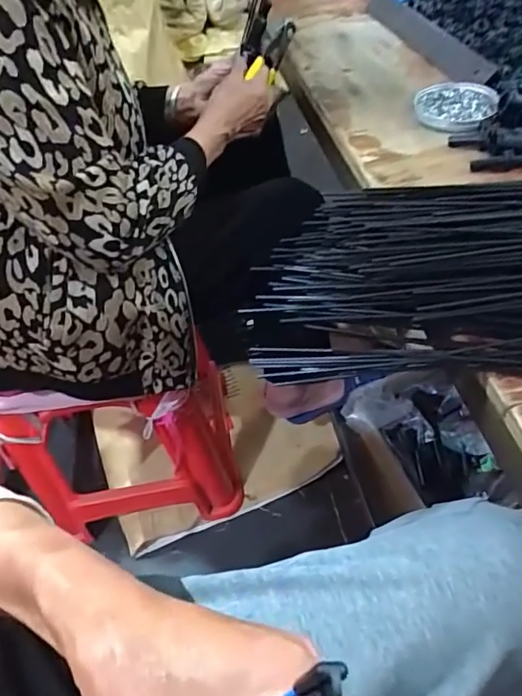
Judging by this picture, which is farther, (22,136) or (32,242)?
(32,242)

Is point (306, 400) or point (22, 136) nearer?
point (22, 136)

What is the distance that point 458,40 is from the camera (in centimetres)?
66.3

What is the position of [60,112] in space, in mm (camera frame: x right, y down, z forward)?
(-184, -217, 479)

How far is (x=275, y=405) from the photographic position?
3.189ft

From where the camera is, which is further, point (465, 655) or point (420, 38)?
point (420, 38)

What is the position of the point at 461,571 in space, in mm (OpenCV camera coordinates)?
(126, 140, 319)

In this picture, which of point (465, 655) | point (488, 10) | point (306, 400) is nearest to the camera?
point (465, 655)

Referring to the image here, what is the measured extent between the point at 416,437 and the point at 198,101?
0.67m

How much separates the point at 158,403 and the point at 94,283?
26.1cm

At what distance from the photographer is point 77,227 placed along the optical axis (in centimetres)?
52.0

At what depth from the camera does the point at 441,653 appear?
0.31 meters

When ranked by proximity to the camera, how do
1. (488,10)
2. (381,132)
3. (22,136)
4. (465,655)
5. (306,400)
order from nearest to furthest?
(465,655)
(22,136)
(381,132)
(488,10)
(306,400)

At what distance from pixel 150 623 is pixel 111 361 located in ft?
1.67

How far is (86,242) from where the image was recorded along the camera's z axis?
534mm

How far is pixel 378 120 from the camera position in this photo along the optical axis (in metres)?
0.58

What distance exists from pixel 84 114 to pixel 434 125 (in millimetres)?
358

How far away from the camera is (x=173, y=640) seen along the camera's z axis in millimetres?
184

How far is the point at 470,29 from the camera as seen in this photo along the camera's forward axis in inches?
26.27

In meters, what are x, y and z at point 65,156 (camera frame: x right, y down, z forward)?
(-0.184, -0.181, 0.489)

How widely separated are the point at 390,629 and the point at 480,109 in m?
0.52

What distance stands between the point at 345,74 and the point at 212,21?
1.55m

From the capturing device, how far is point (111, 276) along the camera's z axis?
1.989 ft
